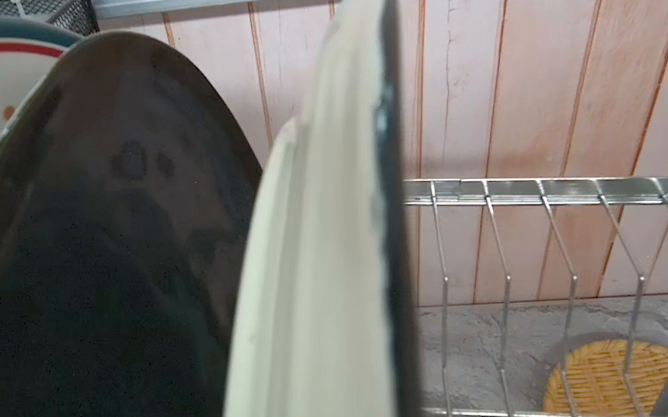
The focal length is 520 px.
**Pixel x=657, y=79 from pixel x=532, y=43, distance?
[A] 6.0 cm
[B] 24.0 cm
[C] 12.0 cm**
C

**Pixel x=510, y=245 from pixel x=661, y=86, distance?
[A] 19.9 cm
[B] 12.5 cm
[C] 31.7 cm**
A

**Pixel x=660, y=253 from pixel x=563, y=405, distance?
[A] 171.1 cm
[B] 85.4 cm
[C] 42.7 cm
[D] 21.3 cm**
D

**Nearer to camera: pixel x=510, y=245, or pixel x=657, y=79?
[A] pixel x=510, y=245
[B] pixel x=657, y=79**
B

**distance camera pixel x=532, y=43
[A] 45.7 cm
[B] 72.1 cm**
A

